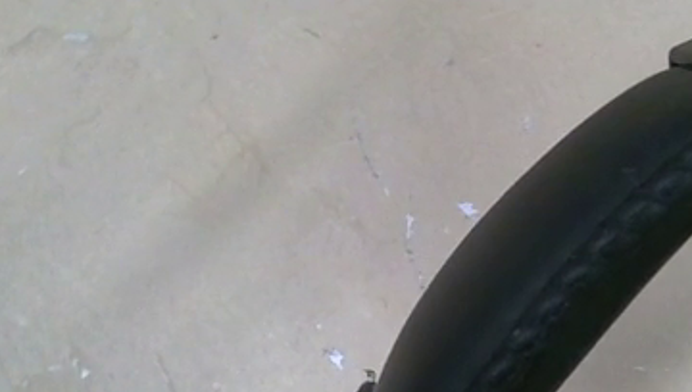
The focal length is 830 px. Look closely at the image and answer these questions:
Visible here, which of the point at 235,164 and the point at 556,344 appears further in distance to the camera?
the point at 235,164

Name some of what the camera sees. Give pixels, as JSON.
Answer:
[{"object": "padded band", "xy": [546, 275]}]

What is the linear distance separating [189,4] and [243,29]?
22mm

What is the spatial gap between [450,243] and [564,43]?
8.4cm

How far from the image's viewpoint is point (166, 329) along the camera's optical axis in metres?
0.307

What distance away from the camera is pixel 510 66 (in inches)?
11.80

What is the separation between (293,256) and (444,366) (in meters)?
0.225

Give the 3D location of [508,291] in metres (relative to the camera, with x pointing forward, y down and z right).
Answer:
(0.078, 0.009, 0.016)

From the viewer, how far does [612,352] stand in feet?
0.928

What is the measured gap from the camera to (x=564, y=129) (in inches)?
11.59

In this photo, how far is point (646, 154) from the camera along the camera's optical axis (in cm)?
7.5

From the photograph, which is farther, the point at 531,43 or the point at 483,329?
the point at 531,43

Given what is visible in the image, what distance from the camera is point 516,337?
2.99 inches

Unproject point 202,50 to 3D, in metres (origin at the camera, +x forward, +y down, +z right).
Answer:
(0.317, -0.052, -0.050)

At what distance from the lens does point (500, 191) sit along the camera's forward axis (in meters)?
0.295

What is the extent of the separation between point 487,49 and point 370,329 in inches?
4.34

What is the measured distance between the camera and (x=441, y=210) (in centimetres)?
29.8
